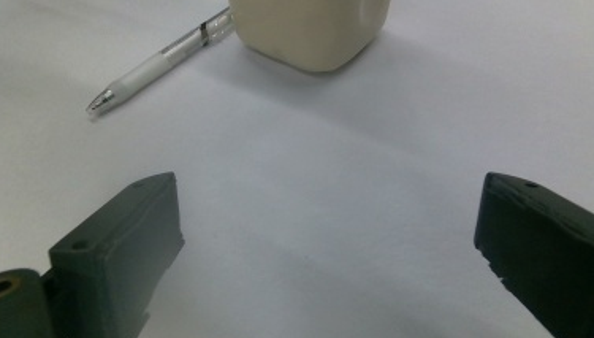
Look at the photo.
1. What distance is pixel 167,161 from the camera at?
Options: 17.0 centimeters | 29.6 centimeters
17.0 centimeters
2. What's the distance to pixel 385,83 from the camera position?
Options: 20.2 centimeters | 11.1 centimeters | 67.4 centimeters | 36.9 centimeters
20.2 centimeters
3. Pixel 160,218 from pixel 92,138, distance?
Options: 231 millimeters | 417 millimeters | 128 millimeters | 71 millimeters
128 millimeters
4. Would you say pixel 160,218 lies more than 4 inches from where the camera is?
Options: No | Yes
No
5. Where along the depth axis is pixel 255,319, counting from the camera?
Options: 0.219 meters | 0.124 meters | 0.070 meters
0.124 meters
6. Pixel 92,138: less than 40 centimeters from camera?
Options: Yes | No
Yes
